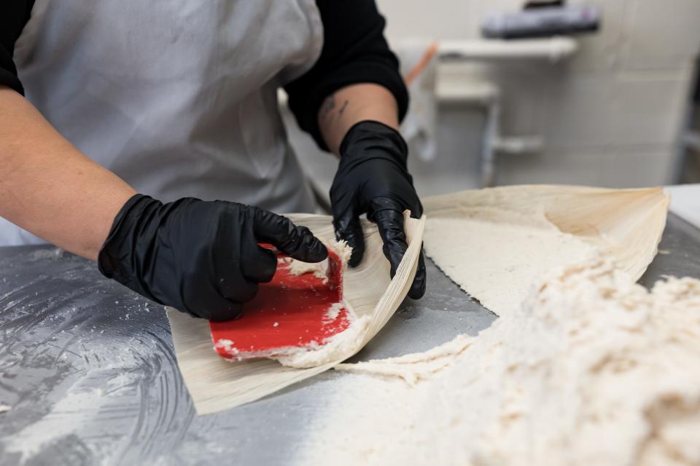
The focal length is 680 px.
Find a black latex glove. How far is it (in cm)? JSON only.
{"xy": [200, 251], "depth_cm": 46.8}
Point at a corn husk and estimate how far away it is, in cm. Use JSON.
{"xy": [271, 375], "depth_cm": 45.8}
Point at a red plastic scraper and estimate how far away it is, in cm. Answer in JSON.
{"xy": [286, 313], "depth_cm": 50.3}
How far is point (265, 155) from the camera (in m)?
0.721
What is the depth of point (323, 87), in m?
0.732
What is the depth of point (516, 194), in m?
0.684
